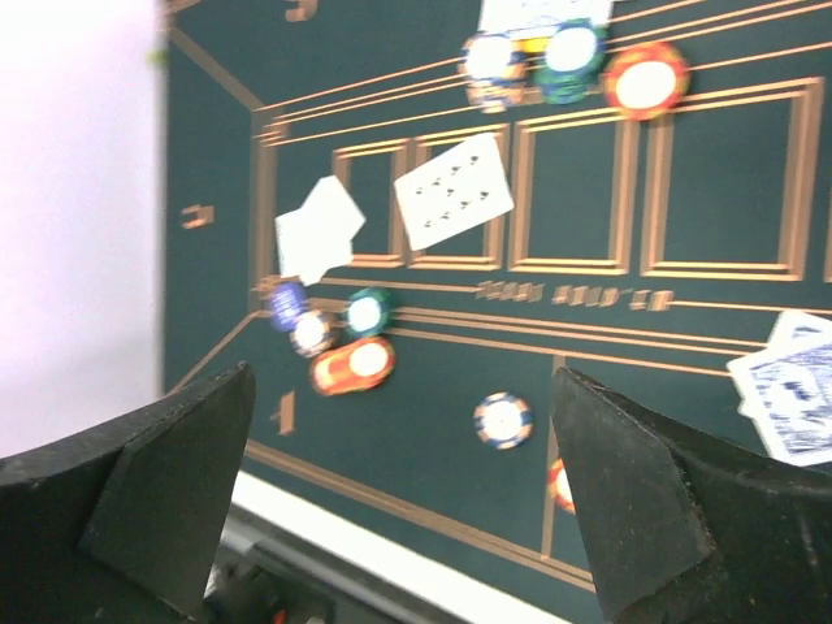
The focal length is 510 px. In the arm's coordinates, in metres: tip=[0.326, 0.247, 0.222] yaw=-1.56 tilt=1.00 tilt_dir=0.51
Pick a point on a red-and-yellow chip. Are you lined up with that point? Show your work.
Red-and-yellow chip: pixel (645, 78)
Spot straight below the gripper: (614, 330)
Offset right in the image ≈ 0.020 m
Offset up in the image ≈ 0.150 m
Image right, in the arm's axes = (cos(yaw), sin(yaw)) = (cos(-1.56), sin(-1.56)) = (0.011, -1.000)
Image up, in the arm's axes = (-sin(yaw), cos(yaw)) = (1.000, 0.011)
Move = offset right · image right + offset up · image up = 0.020 · (0.011, -1.000) + 0.150 · (1.000, 0.011) = (0.150, -0.018) m
New position = tip + move = (0.326, 0.247) + (0.150, -0.018) = (0.476, 0.229) m
Distance to move = √(0.150² + (-0.018)²) = 0.151 m
Lined up (within 0.02 m)? 0.151 ≥ 0.02, so no
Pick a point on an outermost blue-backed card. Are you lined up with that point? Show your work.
Outermost blue-backed card: pixel (784, 382)
Spot straight below the gripper: (614, 330)
Offset right in the image ≈ 0.092 m
Offset up in the image ≈ -0.025 m
Image right, in the arm's axes = (cos(yaw), sin(yaw)) = (cos(-1.56), sin(-1.56)) = (0.011, -1.000)
Image up, in the arm's axes = (-sin(yaw), cos(yaw)) = (1.000, 0.011)
Move = offset right · image right + offset up · image up = 0.092 · (0.011, -1.000) + (-0.025) · (1.000, 0.011) = (-0.024, -0.092) m
New position = tip + move = (0.326, 0.247) + (-0.024, -0.092) = (0.302, 0.155) m
Distance to move = √((-0.024)² + (-0.092)²) = 0.095 m
Lined up (within 0.02 m)? 0.095 ≥ 0.02, so no
